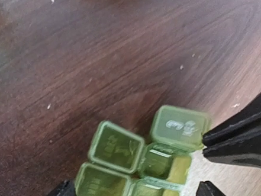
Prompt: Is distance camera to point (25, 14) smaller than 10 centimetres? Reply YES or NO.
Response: NO

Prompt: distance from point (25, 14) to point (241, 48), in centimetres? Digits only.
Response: 25.4

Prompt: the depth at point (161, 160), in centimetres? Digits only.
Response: 15.5

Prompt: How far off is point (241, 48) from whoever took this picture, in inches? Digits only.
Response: 8.7

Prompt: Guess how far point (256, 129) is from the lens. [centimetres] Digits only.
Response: 9.3

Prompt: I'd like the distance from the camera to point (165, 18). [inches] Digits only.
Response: 8.1

